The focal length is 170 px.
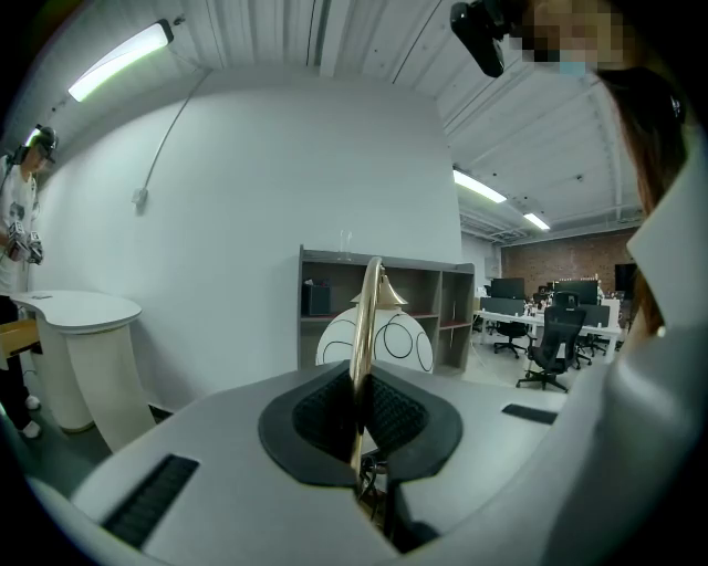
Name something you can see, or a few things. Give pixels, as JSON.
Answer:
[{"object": "gold stem", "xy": [362, 366]}, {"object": "shade", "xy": [382, 337]}]

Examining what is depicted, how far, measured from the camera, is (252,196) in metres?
0.662

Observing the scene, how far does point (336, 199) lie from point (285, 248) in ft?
1.085

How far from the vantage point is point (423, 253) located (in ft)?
2.815

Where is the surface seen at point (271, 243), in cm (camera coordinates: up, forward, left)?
(15.7, 68.3, 34.9)

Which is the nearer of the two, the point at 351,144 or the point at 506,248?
the point at 351,144

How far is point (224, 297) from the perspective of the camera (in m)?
0.631

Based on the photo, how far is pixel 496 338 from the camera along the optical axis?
2984 mm

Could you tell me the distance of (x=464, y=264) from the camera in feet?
2.752

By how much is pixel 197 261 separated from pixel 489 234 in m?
5.702

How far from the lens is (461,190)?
243.1cm

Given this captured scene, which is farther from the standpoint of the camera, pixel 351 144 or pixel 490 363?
pixel 490 363

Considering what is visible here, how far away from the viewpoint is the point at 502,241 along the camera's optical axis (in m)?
4.013

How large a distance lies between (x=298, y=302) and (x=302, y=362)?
0.316m

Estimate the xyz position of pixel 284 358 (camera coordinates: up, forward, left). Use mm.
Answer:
(-359, 687, 302)

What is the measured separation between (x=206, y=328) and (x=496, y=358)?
362.1cm

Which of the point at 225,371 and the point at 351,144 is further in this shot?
the point at 351,144

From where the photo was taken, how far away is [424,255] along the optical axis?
0.860 meters
